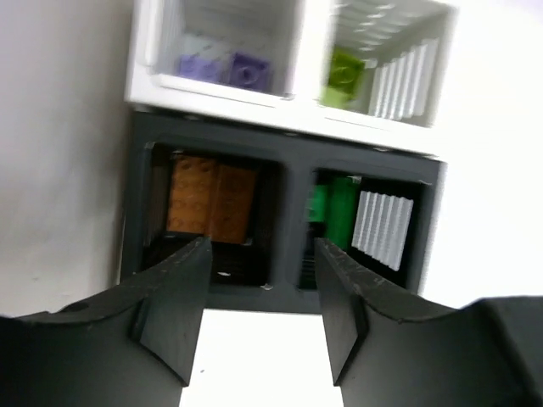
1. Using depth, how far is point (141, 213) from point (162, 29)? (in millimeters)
102 millimeters
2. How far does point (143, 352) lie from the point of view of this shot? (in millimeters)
77 millimeters
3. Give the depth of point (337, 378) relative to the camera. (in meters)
0.101 meters
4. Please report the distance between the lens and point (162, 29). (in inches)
7.1 inches
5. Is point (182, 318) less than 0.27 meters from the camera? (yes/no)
yes
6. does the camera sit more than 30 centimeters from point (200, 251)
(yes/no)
no
